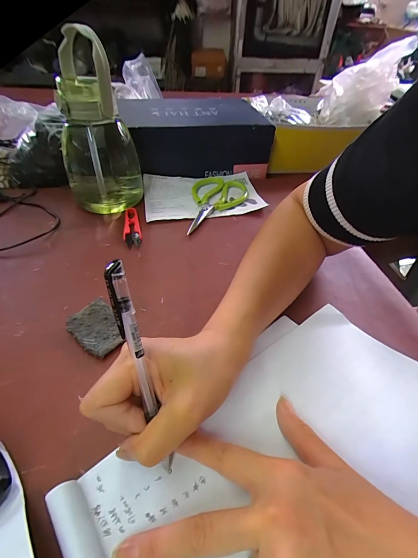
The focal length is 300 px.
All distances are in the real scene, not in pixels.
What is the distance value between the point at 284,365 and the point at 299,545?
0.502 ft

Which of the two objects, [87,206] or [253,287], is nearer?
[253,287]

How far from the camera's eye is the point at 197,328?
1.082 feet

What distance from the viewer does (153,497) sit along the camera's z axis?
209 mm

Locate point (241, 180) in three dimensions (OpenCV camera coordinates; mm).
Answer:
(66, -197, 592)

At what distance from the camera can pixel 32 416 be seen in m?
0.250

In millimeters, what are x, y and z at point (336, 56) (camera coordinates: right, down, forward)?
(952, -1666, 2214)

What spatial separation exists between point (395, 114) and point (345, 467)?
0.849ft

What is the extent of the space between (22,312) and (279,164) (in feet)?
1.804

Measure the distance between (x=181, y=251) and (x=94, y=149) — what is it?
214 millimetres

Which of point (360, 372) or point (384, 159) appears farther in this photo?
point (360, 372)

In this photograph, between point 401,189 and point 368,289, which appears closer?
point 401,189

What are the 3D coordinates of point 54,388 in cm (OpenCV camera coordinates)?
(-14.3, 10.0, 27.2)

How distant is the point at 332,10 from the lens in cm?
211.4

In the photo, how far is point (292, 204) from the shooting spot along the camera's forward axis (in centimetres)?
34.7

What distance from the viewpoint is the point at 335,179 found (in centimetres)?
29.1

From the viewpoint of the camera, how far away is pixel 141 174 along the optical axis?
0.558m

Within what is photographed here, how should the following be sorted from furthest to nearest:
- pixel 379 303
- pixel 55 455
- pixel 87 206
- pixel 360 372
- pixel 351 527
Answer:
pixel 87 206 → pixel 379 303 → pixel 360 372 → pixel 55 455 → pixel 351 527

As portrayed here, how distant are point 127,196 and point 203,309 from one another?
28.9cm

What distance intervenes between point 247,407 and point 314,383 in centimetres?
6.8

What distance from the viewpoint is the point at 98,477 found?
0.710 feet

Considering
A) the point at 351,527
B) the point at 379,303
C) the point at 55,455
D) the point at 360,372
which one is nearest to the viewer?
the point at 351,527

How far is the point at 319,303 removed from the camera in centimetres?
35.4
